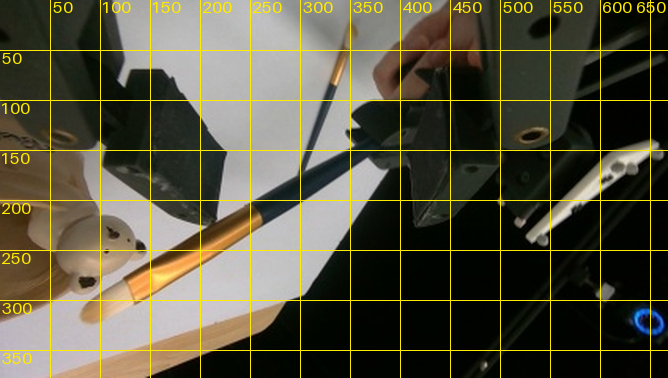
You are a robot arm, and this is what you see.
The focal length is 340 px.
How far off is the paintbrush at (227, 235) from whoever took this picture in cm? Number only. 8.7
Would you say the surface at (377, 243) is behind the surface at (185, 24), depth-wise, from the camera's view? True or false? True.
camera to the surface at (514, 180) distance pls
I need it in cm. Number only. 21.3
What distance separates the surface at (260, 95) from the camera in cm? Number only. 28.0
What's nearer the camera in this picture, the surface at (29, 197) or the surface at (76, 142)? surface at (76, 142)
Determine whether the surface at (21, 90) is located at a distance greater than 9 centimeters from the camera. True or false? False.
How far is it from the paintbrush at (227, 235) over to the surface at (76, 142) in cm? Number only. 3.8
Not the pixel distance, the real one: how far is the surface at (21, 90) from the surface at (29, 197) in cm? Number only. 9.8
